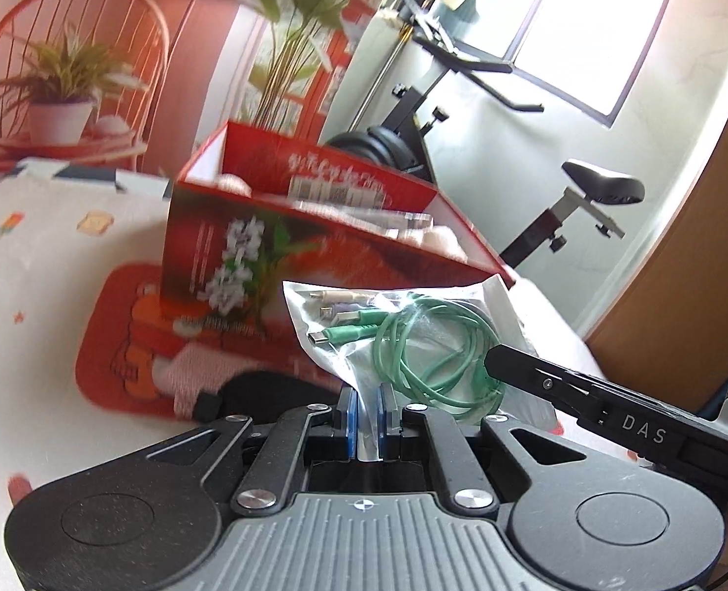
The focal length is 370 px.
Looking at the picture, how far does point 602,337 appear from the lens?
597 millimetres

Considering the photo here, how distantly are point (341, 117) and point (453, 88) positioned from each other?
0.48 meters

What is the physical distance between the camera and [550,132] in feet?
3.50

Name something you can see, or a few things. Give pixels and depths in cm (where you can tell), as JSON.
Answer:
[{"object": "clear plastic bag", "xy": [411, 336]}, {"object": "red bear mat", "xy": [121, 355], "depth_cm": 23.7}, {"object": "black eye mask", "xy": [269, 390], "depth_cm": 24.1}, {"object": "pink cloth", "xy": [190, 370], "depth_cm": 22.9}, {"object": "open red strawberry box", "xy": [283, 247], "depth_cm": 26.5}, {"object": "exercise bike", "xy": [569, 203], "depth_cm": 86.0}]

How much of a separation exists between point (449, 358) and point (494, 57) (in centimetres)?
155.1

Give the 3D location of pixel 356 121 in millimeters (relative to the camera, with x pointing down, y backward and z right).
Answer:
(-746, -1451, -32)

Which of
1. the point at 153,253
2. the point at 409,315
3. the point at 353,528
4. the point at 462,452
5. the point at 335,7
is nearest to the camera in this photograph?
the point at 353,528

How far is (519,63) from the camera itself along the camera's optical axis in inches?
47.57

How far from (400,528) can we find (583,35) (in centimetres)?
168.1

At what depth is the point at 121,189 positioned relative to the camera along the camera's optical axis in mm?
419

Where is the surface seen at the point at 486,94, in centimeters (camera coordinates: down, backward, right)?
(-76.1, -118.2, 46.0)

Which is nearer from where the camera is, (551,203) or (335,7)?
(335,7)

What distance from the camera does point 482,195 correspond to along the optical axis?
4.196 feet

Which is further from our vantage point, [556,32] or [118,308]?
[556,32]

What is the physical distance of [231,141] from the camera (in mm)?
407

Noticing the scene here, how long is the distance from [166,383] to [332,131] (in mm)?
1414

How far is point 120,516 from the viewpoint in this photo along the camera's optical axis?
0.149 ft

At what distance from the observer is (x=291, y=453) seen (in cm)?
7.6
